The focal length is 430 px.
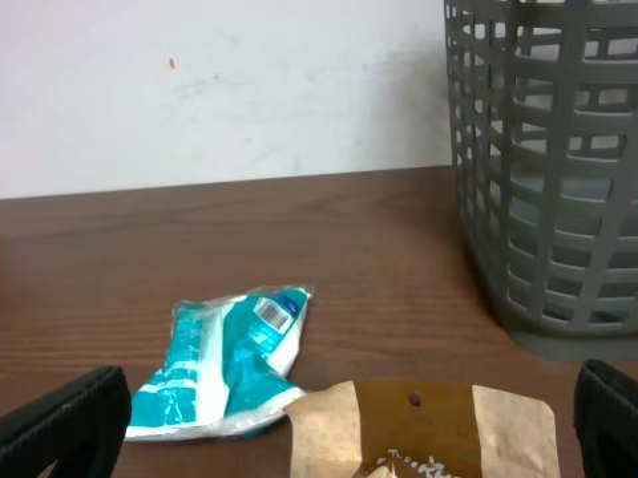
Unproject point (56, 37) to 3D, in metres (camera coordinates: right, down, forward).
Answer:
(-0.329, -0.253, 0.547)

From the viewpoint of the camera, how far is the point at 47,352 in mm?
360

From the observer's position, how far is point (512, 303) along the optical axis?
29.1 centimetres

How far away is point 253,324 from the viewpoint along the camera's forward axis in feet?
1.019

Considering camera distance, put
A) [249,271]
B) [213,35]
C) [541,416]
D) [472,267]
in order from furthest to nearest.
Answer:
[213,35] > [249,271] > [472,267] > [541,416]

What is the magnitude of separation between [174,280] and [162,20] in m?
0.330

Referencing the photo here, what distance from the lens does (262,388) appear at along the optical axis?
26.5cm

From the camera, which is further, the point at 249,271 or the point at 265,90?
the point at 265,90

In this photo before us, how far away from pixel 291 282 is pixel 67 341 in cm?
19.7

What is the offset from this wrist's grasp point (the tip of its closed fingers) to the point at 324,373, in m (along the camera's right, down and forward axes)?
(0.002, 0.063, 0.215)

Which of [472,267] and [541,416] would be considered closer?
[541,416]

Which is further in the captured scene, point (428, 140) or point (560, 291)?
point (428, 140)

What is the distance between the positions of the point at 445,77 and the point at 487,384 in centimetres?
41.0

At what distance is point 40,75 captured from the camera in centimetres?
57.0

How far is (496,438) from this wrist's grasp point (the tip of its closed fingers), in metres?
0.134

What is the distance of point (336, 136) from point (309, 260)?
23.1 centimetres

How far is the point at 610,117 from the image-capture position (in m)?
0.186

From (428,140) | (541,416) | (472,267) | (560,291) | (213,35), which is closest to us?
(541,416)

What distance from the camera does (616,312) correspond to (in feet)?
0.871

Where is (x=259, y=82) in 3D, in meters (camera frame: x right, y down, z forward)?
(-0.077, -0.204, 0.565)

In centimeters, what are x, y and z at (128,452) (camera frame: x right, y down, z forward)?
(-11.9, 13.4, 27.2)

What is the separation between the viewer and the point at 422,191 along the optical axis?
0.549 meters

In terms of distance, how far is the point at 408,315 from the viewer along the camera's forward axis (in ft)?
1.160

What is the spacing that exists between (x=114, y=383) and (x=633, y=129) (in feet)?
0.728

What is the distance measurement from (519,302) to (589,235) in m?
0.077

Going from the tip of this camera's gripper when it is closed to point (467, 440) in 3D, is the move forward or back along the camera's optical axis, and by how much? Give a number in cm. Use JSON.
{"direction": "forward", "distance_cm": 10.7}

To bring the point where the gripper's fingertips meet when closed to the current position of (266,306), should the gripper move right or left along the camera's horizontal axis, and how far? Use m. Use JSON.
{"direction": "left", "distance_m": 0.041}
